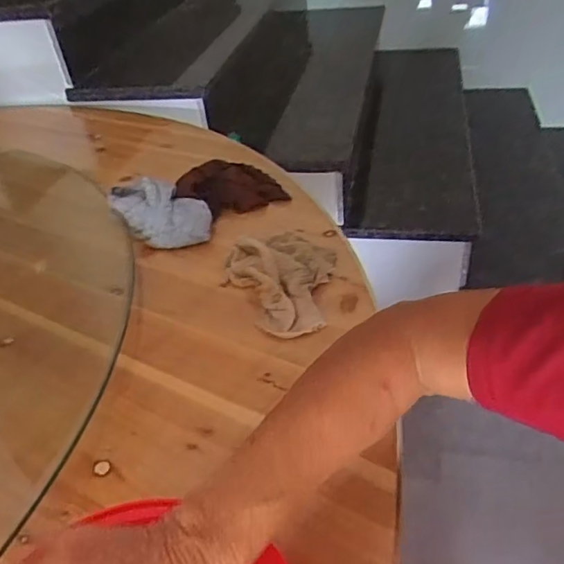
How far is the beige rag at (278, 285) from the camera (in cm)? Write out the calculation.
Endpoints: (225, 265), (335, 265)
Physical size ~ 11.9 cm
Size in pixels = 335 - 225 = 110 px
Focal length ~ 540 px
Depth = focal length * physical size / size in pixels = 540 * 11.9 / 110 = 58.4 cm
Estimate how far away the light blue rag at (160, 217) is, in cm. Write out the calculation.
Endpoints: (111, 188), (208, 240)
Physical size ~ 14.0 cm
Size in pixels = sqrt((208 - 111)**2 + (240 - 188)**2) = 110 px
Depth = focal length * physical size / size in pixels = 540 * 14.0 / 110 = 68.7 cm
